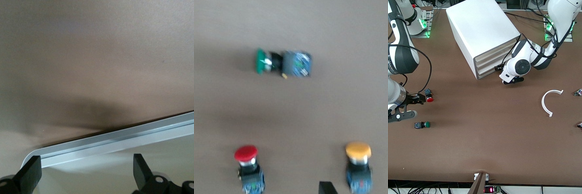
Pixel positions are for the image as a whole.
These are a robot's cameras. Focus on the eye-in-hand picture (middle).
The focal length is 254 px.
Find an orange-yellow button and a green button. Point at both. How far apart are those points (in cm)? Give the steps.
Orange-yellow button: at (358, 166), depth ≈ 41.6 cm
Green button: at (281, 62), depth ≈ 37.0 cm
Offset in the image plane ≈ 21.2 cm
Depth offset = 41.6 - 37.0 = 4.6 cm
Distance = sqrt(offset in the image plane^2 + depth offset^2) = sqrt(21.2^2 + 4.6^2) = 21.7 cm
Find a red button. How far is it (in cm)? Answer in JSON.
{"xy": [249, 168], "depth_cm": 40.6}
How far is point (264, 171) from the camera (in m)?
0.437
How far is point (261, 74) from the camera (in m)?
0.398
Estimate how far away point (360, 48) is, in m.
0.392
